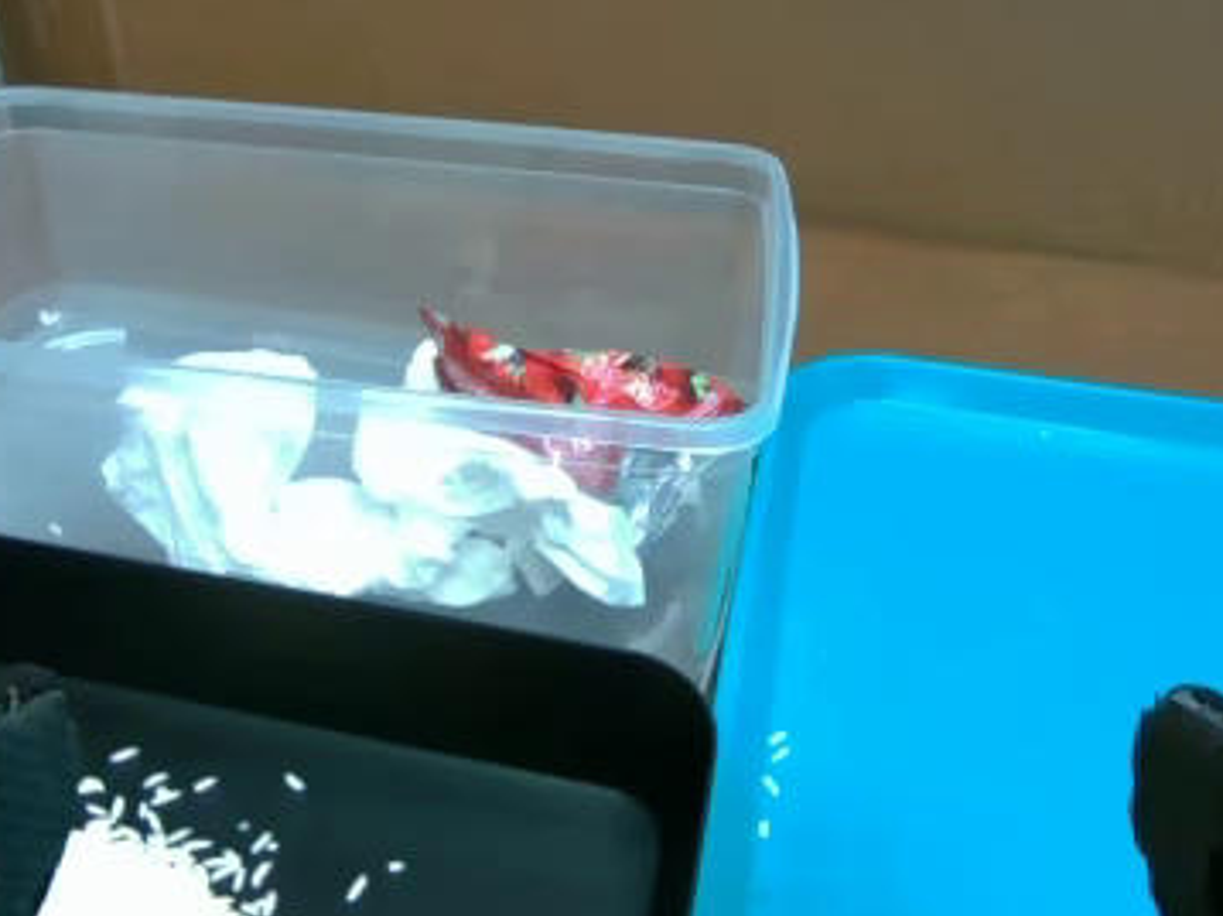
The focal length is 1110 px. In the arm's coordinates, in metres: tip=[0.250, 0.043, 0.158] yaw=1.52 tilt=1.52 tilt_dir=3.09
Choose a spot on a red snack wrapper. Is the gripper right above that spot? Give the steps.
Red snack wrapper: pixel (582, 377)
Going straight down, the gripper lands: below the picture
Gap right in the picture ~ -0.005 m
Gap up in the picture ~ 0.228 m
Picture right, in the arm's axes = (cos(yaw), sin(yaw)) = (cos(1.52), sin(1.52)) = (0.051, 0.999)
Picture up, in the arm's axes = (-sin(yaw), cos(yaw)) = (-0.999, 0.051)
Move = gap right * picture right + gap up * picture up = -0.005 * (0.051, 0.999) + 0.228 * (-0.999, 0.051) = (-0.228, 0.007) m
New position = tip + move = (0.250, 0.043) + (-0.228, 0.007) = (0.022, 0.050) m
Distance to move = sqrt((-0.228)**2 + 0.007**2) = 0.228 m
Lined up (within 0.02 m)? 0.228 >= 0.02, so no
